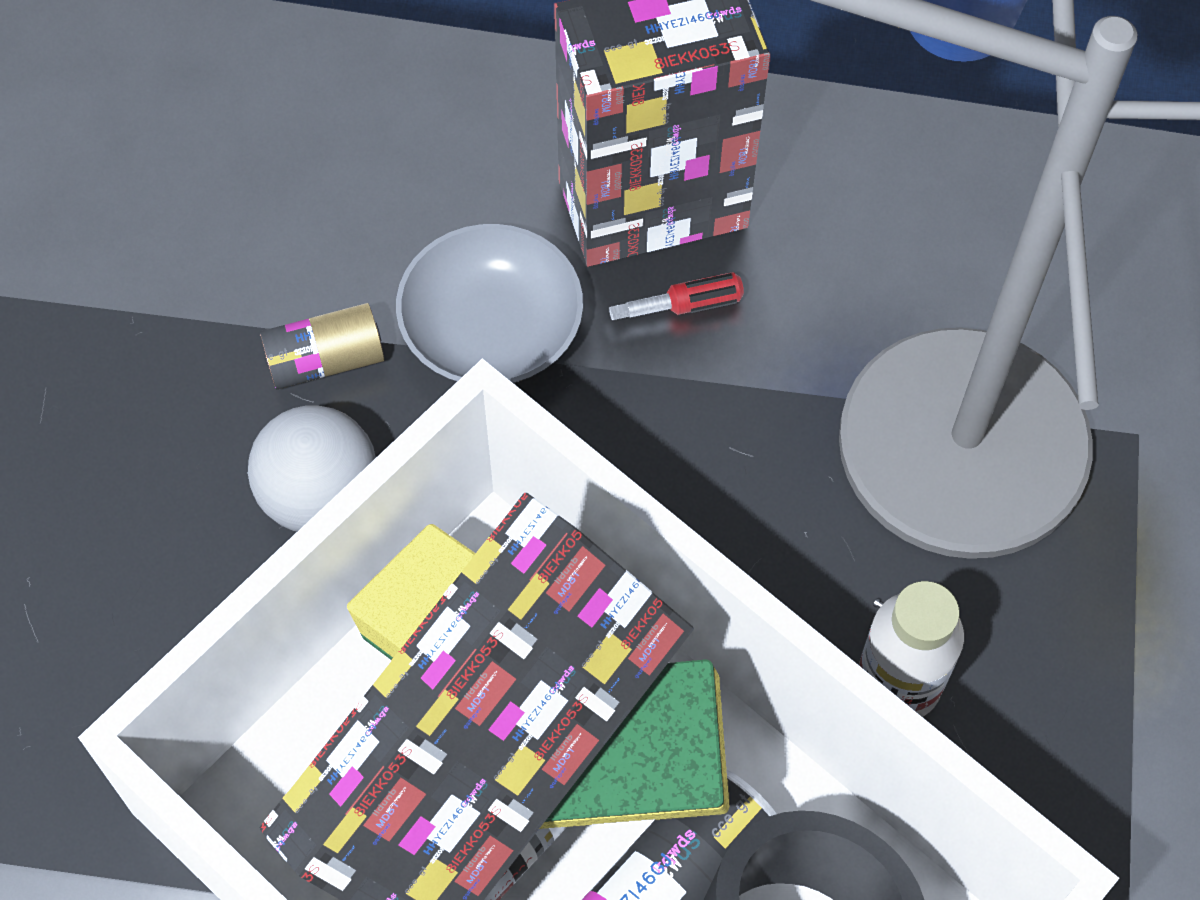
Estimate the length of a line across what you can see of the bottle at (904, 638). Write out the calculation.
Physical size ≈ 4.3 cm
Endpoints: (872, 624), (955, 662)
Size in pixels = √((955 − 872)² + (662 − 624)²) = 91 px
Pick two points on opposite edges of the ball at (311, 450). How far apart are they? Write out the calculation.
Physical size ≈ 6.3 cm
Endpoints: (257, 501), (348, 416)
Size in pixels = √((348 − 257)² + (501 − 416)²) = 125 px
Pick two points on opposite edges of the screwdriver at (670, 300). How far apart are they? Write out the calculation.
Physical size ≈ 7.5 cm
Endpoints: (610, 313), (742, 285)
Size in pixels = √((742 − 610)² + (313 − 285)²) = 135 px
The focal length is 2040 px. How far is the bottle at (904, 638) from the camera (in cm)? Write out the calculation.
Distance = focal length × physical size / size in pixels = 2040 × 4.3 / 91 = 96.4 cm
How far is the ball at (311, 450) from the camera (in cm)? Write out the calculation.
Distance = focal length × physical size / size in pixels = 2040 × 6.3 / 125 = 102.8 cm
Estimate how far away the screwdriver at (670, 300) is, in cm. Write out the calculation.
Distance = focal length × physical size / size in pixels = 2040 × 7.5 / 135 = 113.3 cm
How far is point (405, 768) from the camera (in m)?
0.83
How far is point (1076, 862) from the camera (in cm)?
88.4
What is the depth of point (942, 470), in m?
1.08
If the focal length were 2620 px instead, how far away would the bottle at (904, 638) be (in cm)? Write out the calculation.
Distance = focal length × physical size / size in pixels = 2620 × 4.3 / 91 = 123.8 cm
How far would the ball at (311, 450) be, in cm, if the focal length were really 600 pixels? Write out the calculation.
Distance = focal length × physical size / size in pixels = 600 × 6.3 / 125 = 30.2 cm
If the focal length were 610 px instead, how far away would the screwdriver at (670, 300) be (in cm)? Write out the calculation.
Distance = focal length × physical size / size in pixels = 610 × 7.5 / 135 = 33.9 cm
